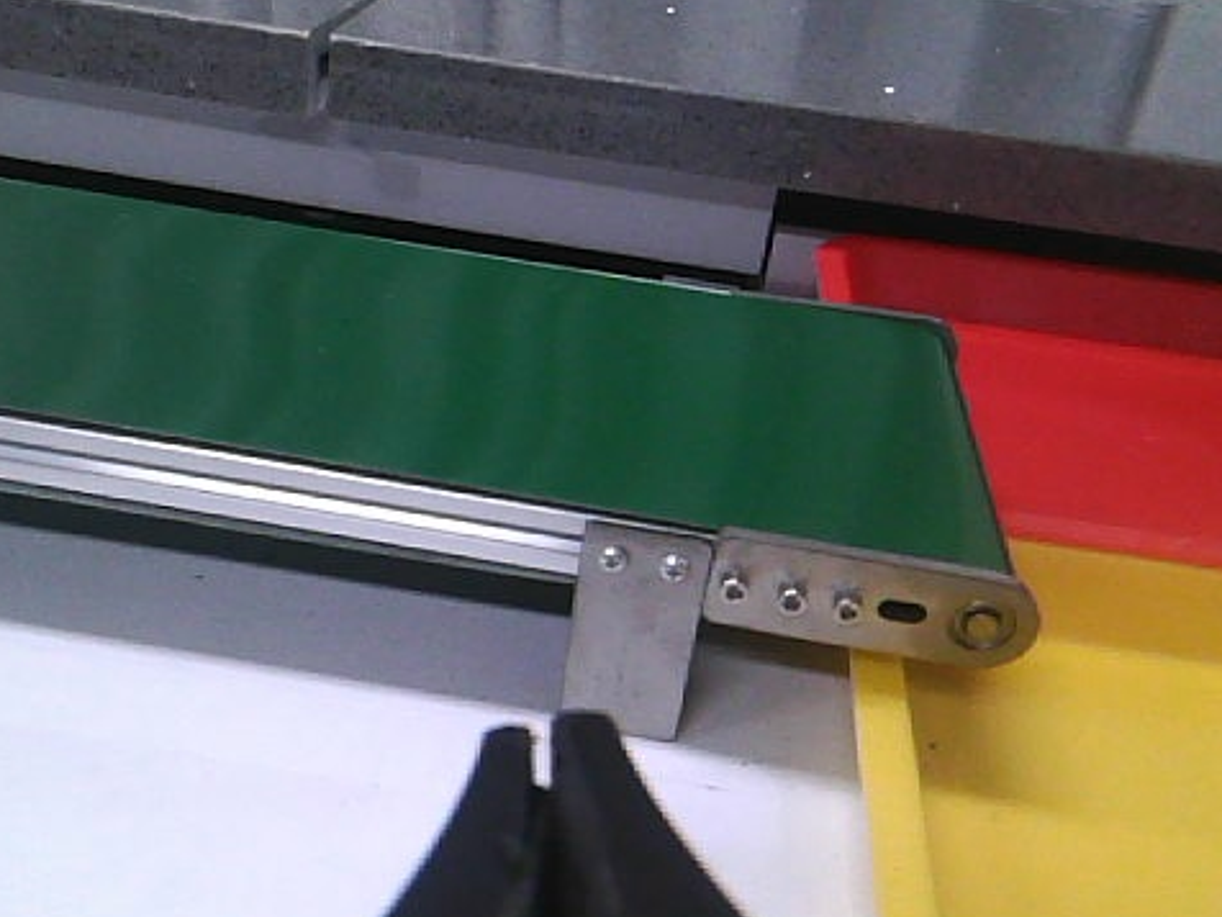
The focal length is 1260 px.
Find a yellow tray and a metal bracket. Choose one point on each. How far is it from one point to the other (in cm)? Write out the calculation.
Yellow tray: pixel (1118, 823), depth ≈ 33.7 cm
Metal bracket: pixel (643, 579), depth ≈ 32.6 cm
Difference across the image ≈ 14.2 cm
Depth difference = 33.7 - 32.6 = 1.1 cm
Straight-line distance = √(difference across the image² + depth difference²) = √(14.2² + 1.1²) = 14.2 cm
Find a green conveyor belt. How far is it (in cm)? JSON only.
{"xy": [427, 363], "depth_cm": 38.0}
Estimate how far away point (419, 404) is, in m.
0.359
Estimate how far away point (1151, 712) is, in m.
0.377
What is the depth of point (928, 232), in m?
0.605
